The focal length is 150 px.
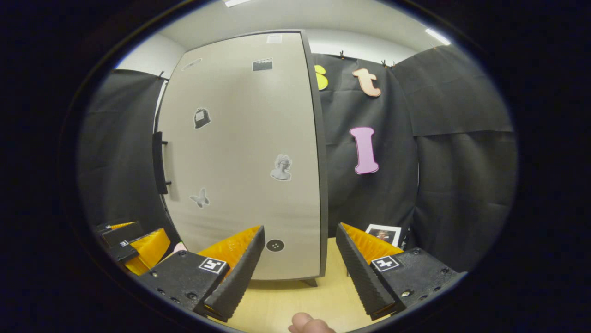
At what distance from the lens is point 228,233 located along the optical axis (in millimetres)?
275

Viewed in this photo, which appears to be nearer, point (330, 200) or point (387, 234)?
point (387, 234)

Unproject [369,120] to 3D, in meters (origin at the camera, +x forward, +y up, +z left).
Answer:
(0.742, 0.394, -0.453)

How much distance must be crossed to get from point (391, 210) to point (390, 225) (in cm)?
13.4

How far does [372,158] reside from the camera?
0.778 meters

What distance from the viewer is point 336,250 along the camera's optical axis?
621mm

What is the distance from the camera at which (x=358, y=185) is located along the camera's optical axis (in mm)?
804

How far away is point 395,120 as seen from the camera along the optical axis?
0.735 metres

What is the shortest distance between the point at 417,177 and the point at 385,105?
0.590 meters

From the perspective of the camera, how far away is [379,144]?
767 mm

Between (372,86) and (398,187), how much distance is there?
76.7 centimetres

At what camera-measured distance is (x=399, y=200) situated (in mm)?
833

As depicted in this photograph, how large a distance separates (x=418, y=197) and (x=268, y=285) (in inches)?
43.80

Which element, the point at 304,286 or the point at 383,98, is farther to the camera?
the point at 383,98

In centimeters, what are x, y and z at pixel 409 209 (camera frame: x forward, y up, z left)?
(84.7, -23.7, -86.1)

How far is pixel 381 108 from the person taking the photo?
725 millimetres

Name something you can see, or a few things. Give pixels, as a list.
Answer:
- bust (281, 167)
